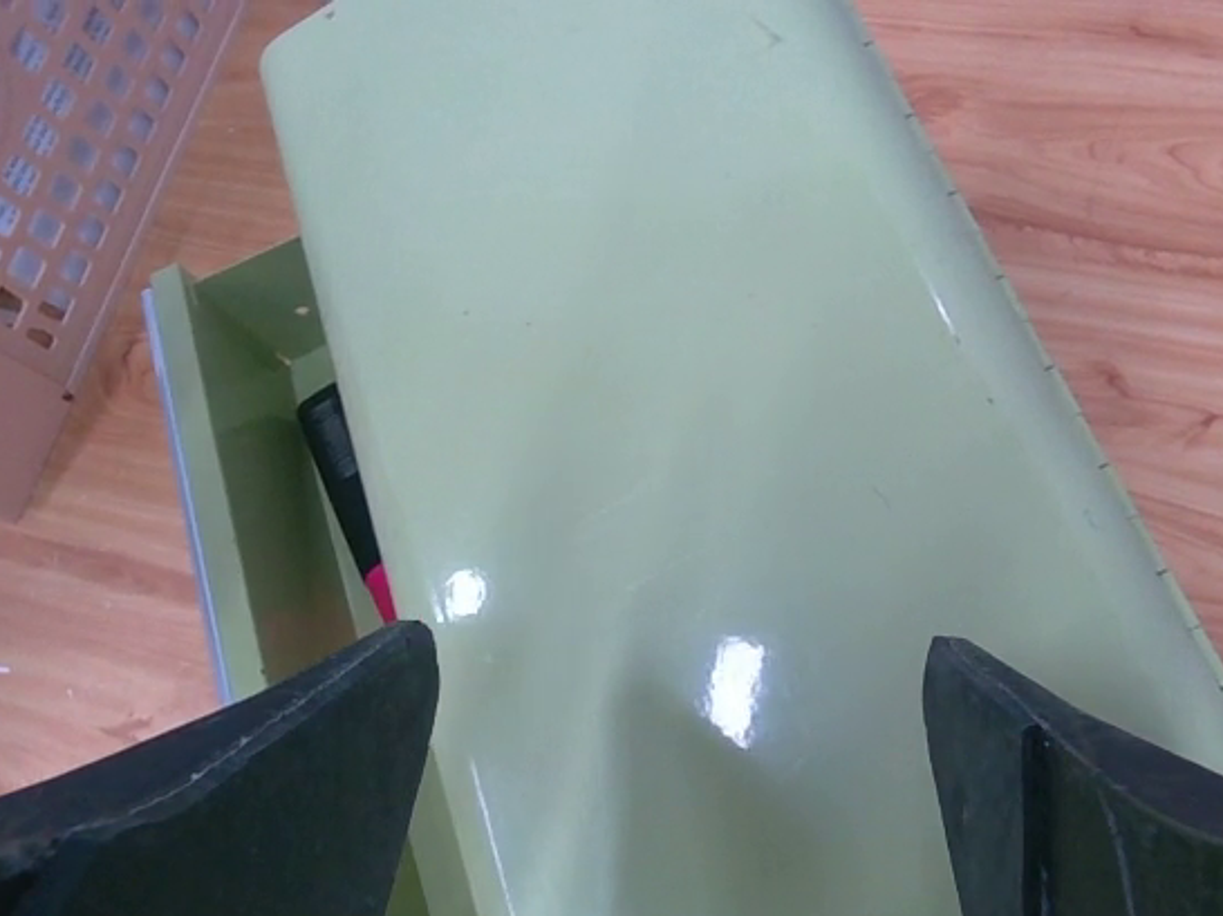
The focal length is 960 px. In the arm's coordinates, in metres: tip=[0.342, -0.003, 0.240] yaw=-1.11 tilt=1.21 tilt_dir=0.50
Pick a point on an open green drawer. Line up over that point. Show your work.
Open green drawer: at (249, 563)
Spot straight below the gripper: (709, 689)
Gap right in the picture ≈ -0.140 m
Gap up in the picture ≈ 0.049 m
Picture right, in the arm's axes = (cos(yaw), sin(yaw)) = (cos(-1.11), sin(-1.11)) = (0.445, -0.896)
Picture up, in the arm's axes = (-sin(yaw), cos(yaw)) = (0.896, 0.445)
Move = gap right × picture right + gap up × picture up = -0.140 × (0.445, -0.896) + 0.049 × (0.896, 0.445) = (-0.018, 0.147) m
New position = tip + move = (0.342, -0.003) + (-0.018, 0.147) = (0.324, 0.144) m
Length of the move = √((-0.018)² + 0.147²) = 0.148 m
Lined up before moving (within 0.02 m)? 0.148 ≥ 0.02, so no
